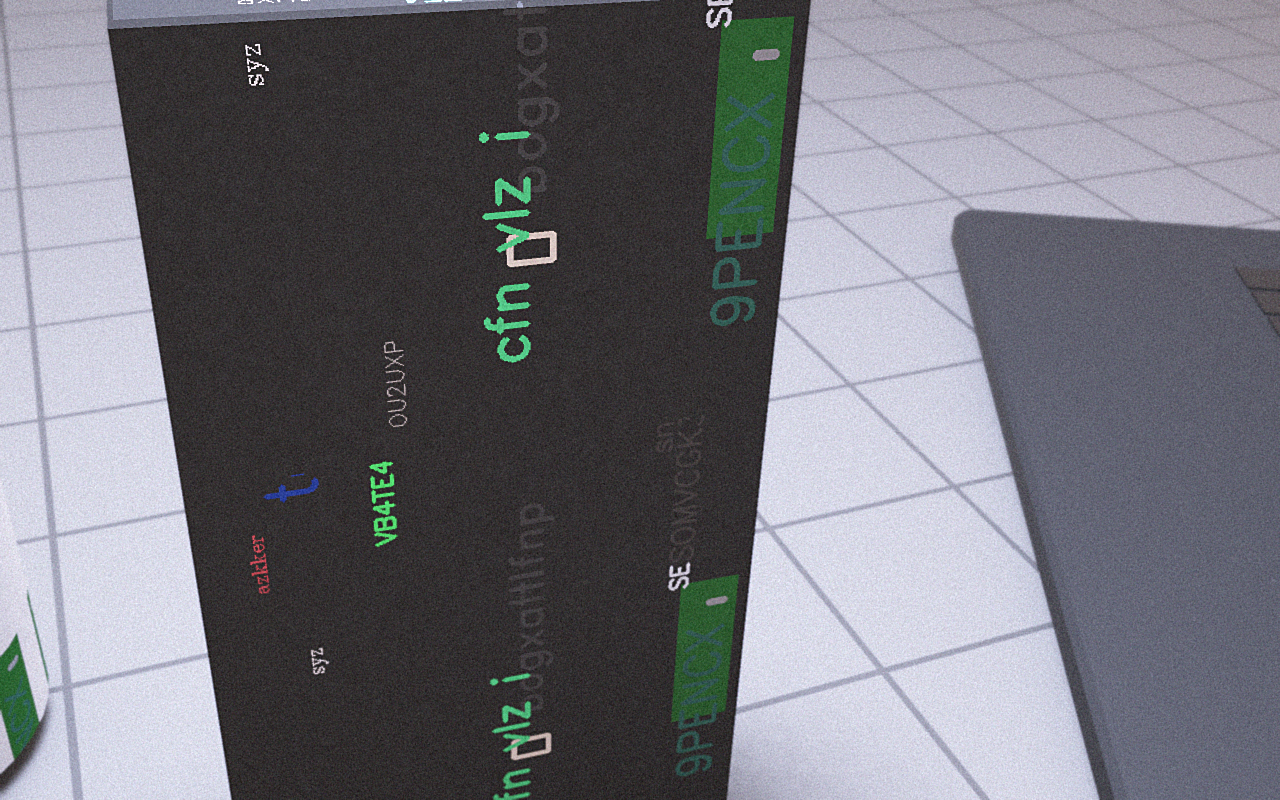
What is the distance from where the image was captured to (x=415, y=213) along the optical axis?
188 mm

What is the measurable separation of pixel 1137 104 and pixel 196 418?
59.8cm

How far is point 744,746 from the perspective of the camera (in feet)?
1.007

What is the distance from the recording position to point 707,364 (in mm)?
217

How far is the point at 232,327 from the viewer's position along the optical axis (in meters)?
0.188

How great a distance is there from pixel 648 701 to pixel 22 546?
0.192m

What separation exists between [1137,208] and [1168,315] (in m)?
0.122

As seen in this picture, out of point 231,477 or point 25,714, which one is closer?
point 231,477

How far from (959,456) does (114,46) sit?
0.972 feet

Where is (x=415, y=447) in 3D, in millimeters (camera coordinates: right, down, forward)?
(-33, 7, 207)

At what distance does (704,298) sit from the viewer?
0.689 ft

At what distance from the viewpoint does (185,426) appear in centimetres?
19.3

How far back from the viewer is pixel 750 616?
345 mm

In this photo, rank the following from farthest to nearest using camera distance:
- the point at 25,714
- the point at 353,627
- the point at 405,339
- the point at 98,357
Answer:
the point at 98,357 > the point at 25,714 > the point at 353,627 > the point at 405,339

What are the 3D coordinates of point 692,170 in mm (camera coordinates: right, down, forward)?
(7, -33, 198)

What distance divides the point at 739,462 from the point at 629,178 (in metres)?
0.056

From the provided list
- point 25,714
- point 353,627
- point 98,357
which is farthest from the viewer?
point 98,357

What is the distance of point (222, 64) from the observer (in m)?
0.170

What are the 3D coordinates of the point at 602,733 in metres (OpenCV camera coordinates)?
(-0.007, 0.060, 0.252)

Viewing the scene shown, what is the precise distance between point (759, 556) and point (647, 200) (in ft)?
0.601

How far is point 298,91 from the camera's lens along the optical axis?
0.573ft

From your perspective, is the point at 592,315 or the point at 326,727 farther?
the point at 326,727

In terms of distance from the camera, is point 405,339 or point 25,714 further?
point 25,714
